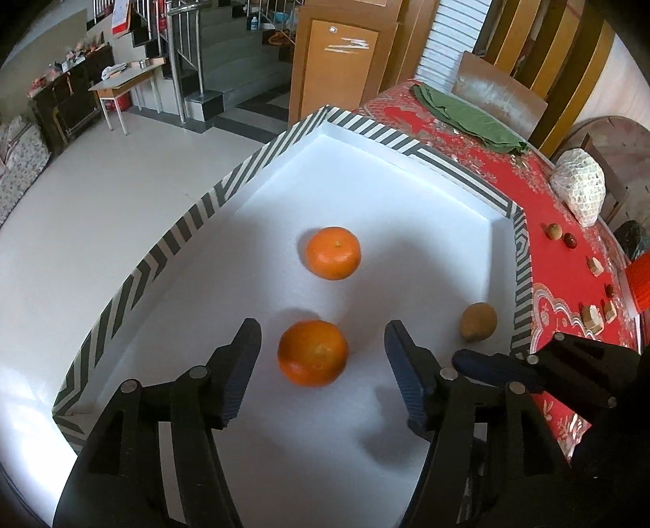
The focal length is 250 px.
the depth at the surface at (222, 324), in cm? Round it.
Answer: 13
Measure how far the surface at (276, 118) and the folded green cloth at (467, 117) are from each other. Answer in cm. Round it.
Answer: 164
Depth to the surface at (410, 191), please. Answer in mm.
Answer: 211
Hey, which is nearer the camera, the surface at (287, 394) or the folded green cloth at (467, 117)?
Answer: surface at (287, 394)
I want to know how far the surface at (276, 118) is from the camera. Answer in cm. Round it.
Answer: 161
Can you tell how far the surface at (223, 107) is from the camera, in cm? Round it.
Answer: 159
